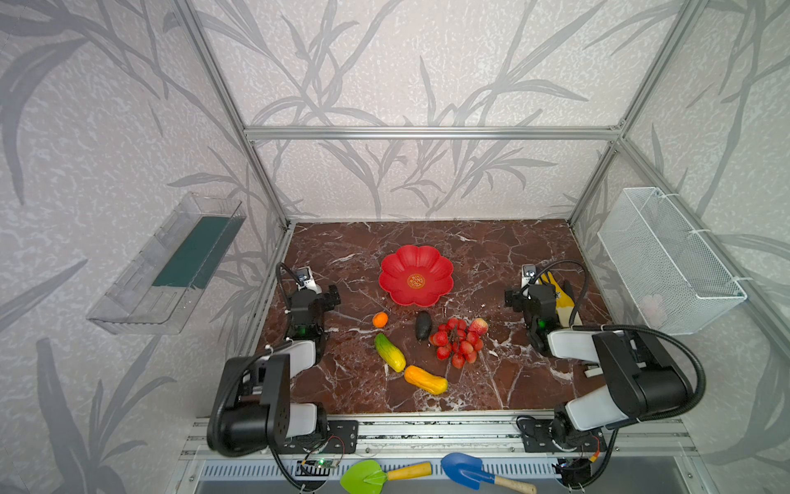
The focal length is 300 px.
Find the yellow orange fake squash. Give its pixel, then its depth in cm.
(436, 384), 80.0 cm
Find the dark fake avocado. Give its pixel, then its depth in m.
(424, 320), 0.926 m
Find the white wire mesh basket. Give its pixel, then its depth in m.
(678, 278), 0.642 m
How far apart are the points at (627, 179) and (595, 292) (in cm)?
38.5
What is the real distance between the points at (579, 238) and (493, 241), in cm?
37.7
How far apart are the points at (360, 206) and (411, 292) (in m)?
0.428
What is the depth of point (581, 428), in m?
0.626
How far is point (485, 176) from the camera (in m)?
1.126
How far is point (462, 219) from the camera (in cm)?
127.3
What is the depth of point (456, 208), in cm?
124.0
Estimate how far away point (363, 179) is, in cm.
112.4
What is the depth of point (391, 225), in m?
1.232
